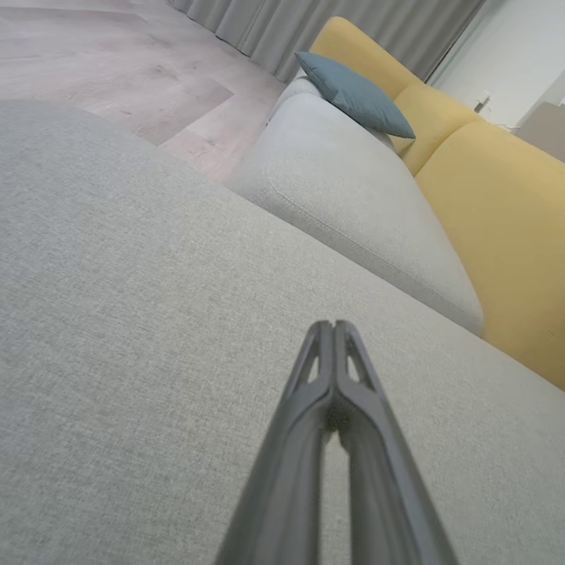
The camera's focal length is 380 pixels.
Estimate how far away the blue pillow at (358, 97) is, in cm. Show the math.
Actual span ≈ 65.9 cm
Endpoints: (296, 52), (415, 138)
Apparent span = √((415 − 296)² + (138 − 52)²) = 147 px
Depth = focal length × actual span ÷ apparent span = 380 × 65.9 ÷ 147 = 170.4 cm
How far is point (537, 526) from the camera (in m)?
0.303
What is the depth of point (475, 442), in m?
0.331
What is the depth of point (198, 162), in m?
1.282
